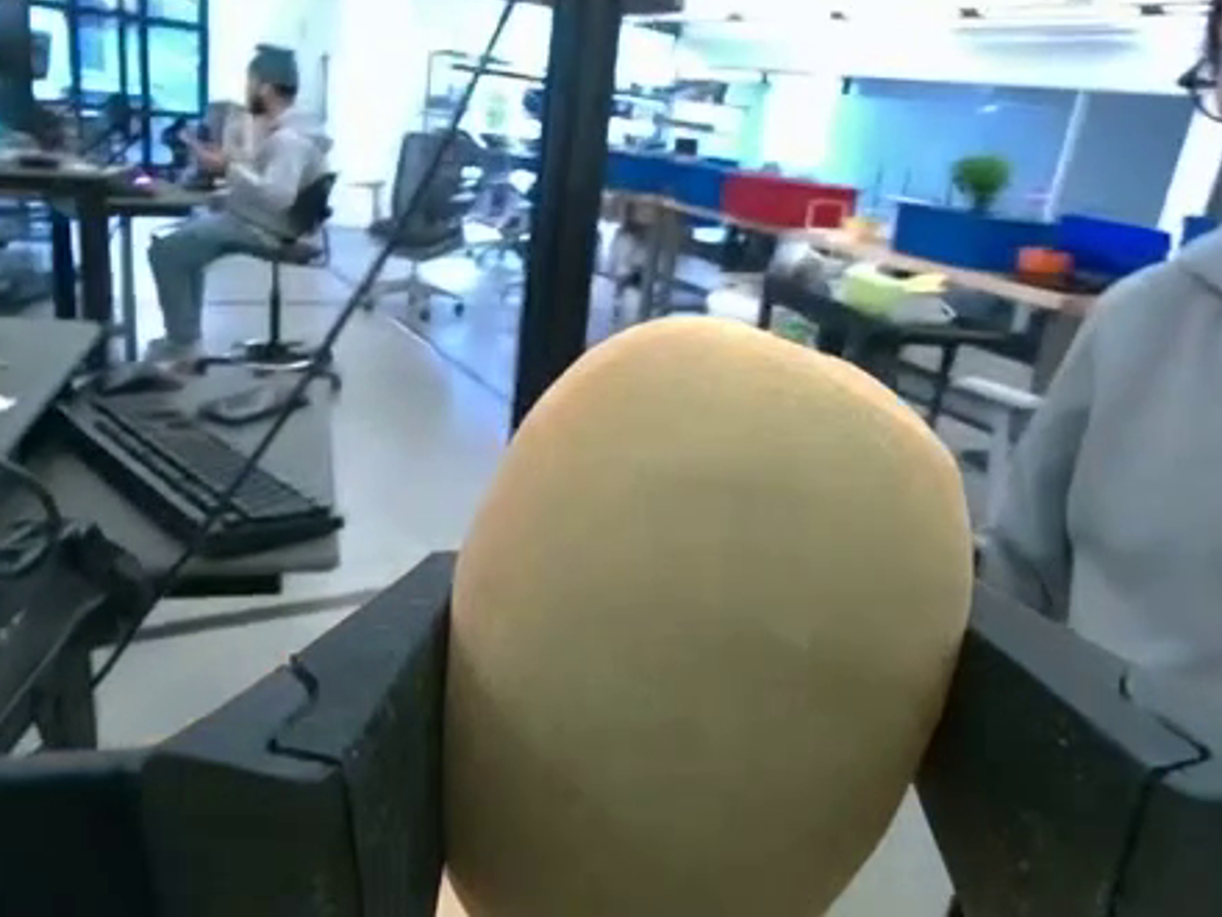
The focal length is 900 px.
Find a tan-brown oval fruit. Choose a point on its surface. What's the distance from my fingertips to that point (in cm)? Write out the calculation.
Where the fingertips would meet: at (676, 583), depth ≈ 11.0 cm
Tan-brown oval fruit: at (717, 571), depth ≈ 7.7 cm
Ahead = object depth − fingertip depth = 7.7 − 11.0 = -3.3 cm
Right of the fingertips ≈ 0.1 cm
Down from the fingertips ≈ -0.7 cm
Total distance = √(ahead² + right² + down²) = √((-3.3)² + 0.1² + (-0.7)²) = 3.4 cm
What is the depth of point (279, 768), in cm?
5.8
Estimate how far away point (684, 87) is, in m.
5.300
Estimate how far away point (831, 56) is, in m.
5.367
